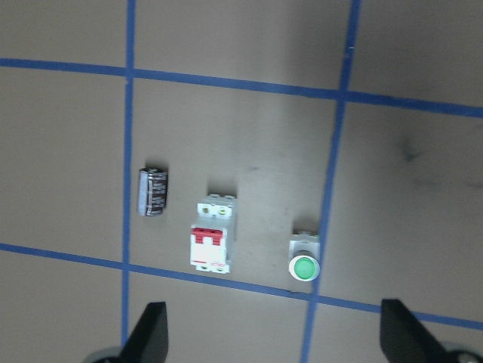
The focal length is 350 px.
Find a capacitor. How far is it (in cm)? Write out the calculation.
Location: (153, 179)
Opposite edges: (151, 216), (153, 167)
Span in the image = sqrt((153 - 151)**2 + (216 - 167)**2) = 49 px
True span ~ 5.9 cm
Depth = focal length * true span / span in the image = 350 * 5.9 / 49 = 42.1 cm
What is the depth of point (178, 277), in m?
0.454
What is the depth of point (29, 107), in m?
0.432
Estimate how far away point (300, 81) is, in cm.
38.6
